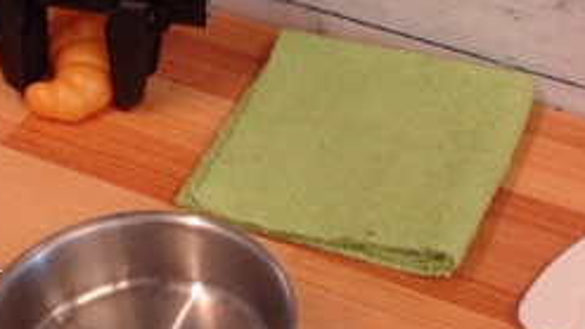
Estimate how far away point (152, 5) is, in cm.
52.8
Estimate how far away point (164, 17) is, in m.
0.530
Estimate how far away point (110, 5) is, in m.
0.526
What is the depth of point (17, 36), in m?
0.548
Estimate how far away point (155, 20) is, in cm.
53.2
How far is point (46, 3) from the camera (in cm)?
53.9
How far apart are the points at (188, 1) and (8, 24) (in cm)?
7.0
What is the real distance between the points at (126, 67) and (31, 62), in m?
0.050
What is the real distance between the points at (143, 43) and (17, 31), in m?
0.053
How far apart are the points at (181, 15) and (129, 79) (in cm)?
3.4
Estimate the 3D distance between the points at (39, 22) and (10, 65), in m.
0.025
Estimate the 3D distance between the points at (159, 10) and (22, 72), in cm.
6.7
